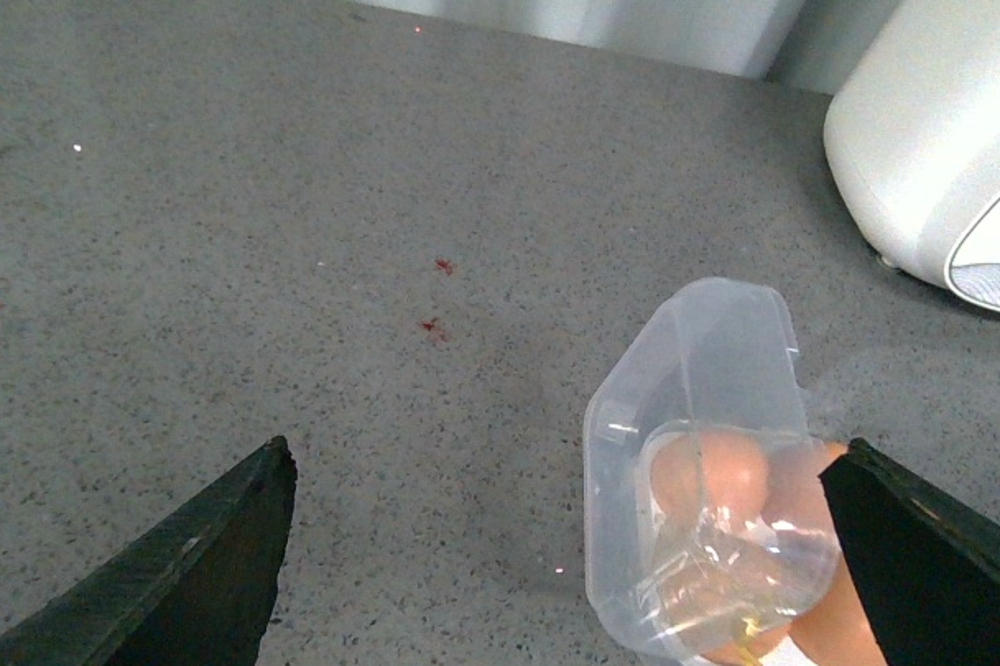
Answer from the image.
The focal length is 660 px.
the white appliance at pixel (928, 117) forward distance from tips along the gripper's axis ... 309 millimeters
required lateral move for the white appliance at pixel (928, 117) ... right
